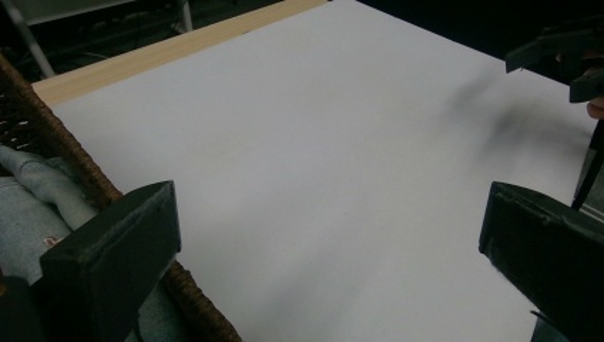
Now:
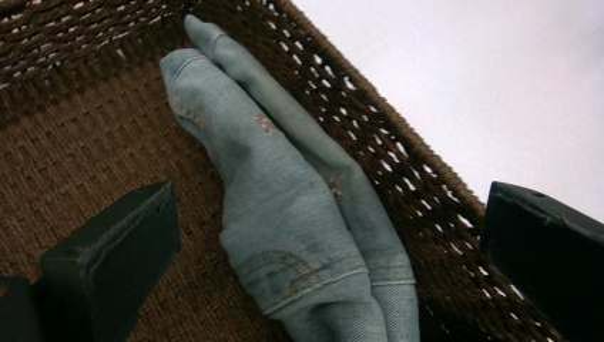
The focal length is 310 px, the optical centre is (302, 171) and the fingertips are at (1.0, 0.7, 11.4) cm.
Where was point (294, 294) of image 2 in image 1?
out of view
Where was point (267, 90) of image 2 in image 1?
[68, 208]
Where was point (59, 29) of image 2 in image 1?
out of view
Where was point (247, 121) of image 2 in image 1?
[32, 244]
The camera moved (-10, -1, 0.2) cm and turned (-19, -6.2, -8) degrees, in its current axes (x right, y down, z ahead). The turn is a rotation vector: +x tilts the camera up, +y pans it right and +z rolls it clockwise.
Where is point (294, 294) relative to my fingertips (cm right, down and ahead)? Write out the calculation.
In image 1: out of view, so can't triangulate
Depth by eye ≈ 15.9 cm
Right of the camera = (x − centre x) × depth ÷ focal length = (294 − 302) × 15.9 ÷ 310 = -0.4 cm
Down from the camera = (y − centre y) × depth ÷ focal length = (294 − 171) × 15.9 ÷ 310 = 6.3 cm
From the fingertips = (right, down, depth) − fingertips = (-0.4, 6.3, 15.9) − (1.0, 0.7, 11.4) = (-1.4, 5.6, 4.5) cm
Between the fingers? no
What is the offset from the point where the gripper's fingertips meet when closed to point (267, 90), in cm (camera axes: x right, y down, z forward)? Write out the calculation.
In image 1: (68, 208)
Lens distortion: small
With the camera's turn undone = (68, 208) rotated by (19, 6.2, 8) degrees = (115, 75)
Parallax in x = 115 − 267 = -152 px
Pixels from centre = 115 − 302 = -187 px
Depth = (focal length × move right − pixels from centre × move ahead) ÷ parallax = (310 × (-10) − (-187) × 0.2) ÷ (-152) = (-3100 − (-37.4)) ÷ (-152) = -3062.6 ÷ (-152) = 20.1 cm
Right of the camera = (x − centre x) × depth ÷ focal length = (267 − 302) × 20.1 ÷ 310 = -2.3 cm
Down from the camera = (y − centre y) × depth ÷ focal length = (90 − 171) × 20.1 ÷ 310 = -5.3 cm
From the fingertips = (right, down, depth) − fingertips = (-2.3, -5.3, 20.1) − (1.0, 0.7, 11.4) = (-3.3, -6.0, 8.7) cm
Between the fingers? no
